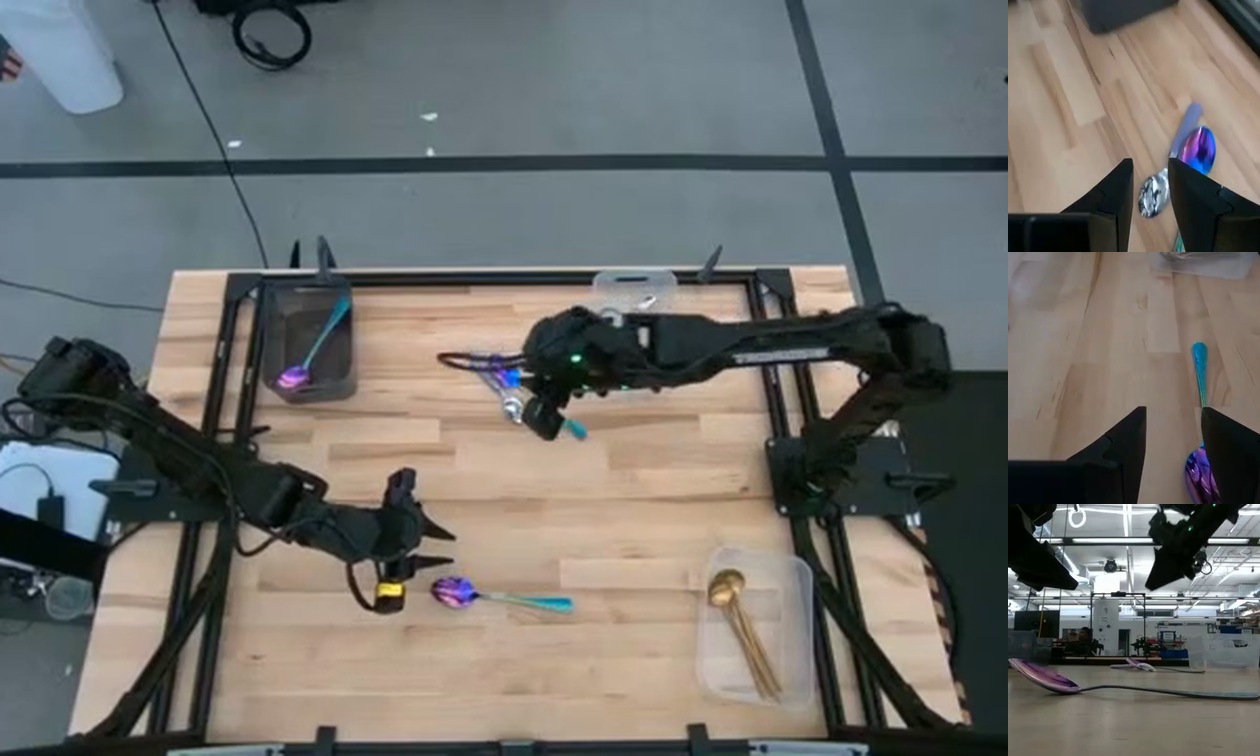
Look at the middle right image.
The gripper's remaining advance to be level with the handle at (1199, 367) is 166 millimetres.
The sideways correction needed to align the end effector with the bowl at (1199, 475) is 23 millimetres to the right.
The axial distance from the jaws to the bowl at (1199, 475) is 44 millimetres.
In the wrist camera image, the vertical offset of the bowl at (1199, 475) from the gripper's pointing line is 76 millimetres down.
To line the gripper up with the handle at (1199, 367), it needs to move 41 millimetres to the right.
